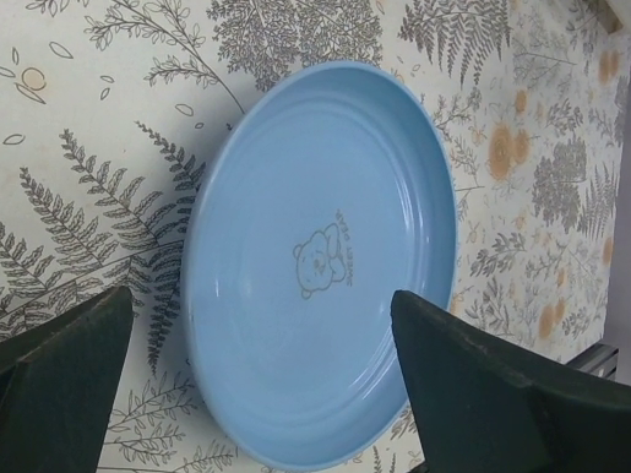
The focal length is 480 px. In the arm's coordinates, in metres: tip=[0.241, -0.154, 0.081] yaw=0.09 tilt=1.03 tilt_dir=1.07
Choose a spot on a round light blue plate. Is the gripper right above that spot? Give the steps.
Round light blue plate: at (324, 262)
Going straight down, the gripper lands at: (194, 285)
Offset right in the picture ≈ 0.097 m
Offset up in the picture ≈ -0.002 m
Picture right, in the arm's axes = (cos(yaw), sin(yaw)) = (cos(0.09), sin(0.09)) = (0.996, 0.090)
Picture up, in the arm's axes = (-sin(yaw), cos(yaw)) = (-0.090, 0.996)
Move = offset right × picture right + offset up × picture up = 0.097 × (0.996, 0.090) + (-0.002) × (-0.090, 0.996) = (0.097, 0.007) m
New position = tip + move = (0.241, -0.154) + (0.097, 0.007) = (0.338, -0.147) m
Length of the move = √(0.097² + 0.007²) = 0.097 m
Lined up (within 0.02 m)? 0.097 ≥ 0.02, so no
